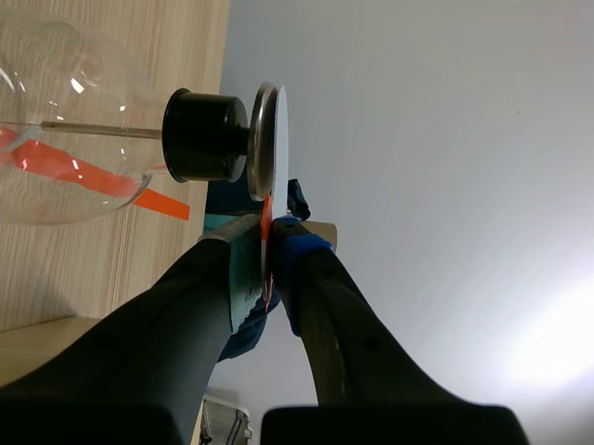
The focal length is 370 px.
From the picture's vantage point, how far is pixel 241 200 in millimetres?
596

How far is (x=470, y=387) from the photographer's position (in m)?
1.62

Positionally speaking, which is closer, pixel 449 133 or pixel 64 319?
pixel 64 319

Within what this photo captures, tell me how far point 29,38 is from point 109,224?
0.473 ft

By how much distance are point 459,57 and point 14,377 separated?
3.378 ft

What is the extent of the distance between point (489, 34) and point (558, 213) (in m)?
0.57

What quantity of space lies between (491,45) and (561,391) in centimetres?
150.5

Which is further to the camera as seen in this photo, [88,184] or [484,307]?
[484,307]

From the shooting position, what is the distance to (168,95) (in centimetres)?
38.7

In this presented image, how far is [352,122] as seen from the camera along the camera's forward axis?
1.01 meters

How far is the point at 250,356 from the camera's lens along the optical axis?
1.66 meters

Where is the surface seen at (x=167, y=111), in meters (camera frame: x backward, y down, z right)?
(-0.140, -0.042, -0.052)

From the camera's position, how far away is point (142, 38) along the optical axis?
0.33 m

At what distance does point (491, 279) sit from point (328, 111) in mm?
802

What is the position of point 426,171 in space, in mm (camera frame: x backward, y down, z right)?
(-1057, -141, 360)

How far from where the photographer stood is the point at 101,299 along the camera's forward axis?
30.1cm

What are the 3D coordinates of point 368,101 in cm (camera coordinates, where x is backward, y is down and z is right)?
(-97.7, -32.1, 17.5)

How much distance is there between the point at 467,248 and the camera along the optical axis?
3.871 feet

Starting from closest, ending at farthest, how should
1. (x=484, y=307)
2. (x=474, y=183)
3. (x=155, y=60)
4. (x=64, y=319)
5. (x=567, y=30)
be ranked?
1. (x=64, y=319)
2. (x=155, y=60)
3. (x=567, y=30)
4. (x=474, y=183)
5. (x=484, y=307)

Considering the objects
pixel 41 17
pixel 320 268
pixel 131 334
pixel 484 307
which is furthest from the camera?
pixel 484 307

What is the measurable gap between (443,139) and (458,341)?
2.850ft

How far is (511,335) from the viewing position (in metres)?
1.39

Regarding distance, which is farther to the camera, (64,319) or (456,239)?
(456,239)
